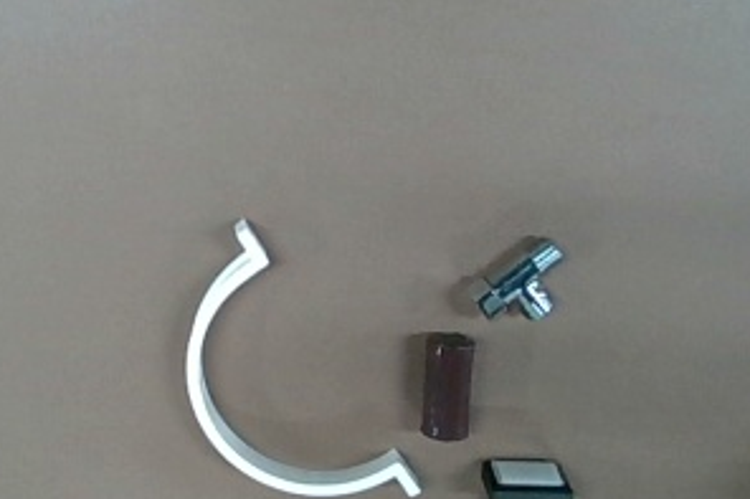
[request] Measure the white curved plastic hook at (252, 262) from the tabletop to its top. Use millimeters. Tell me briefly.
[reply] It's 22 mm tall.
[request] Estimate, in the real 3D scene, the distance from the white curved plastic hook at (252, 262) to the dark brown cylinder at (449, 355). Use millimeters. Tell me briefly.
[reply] My estimate is 131 mm.
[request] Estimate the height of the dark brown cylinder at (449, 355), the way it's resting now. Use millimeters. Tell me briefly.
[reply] I'd say 26 mm.
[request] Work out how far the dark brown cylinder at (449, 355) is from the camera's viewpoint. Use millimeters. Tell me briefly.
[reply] 587 mm.
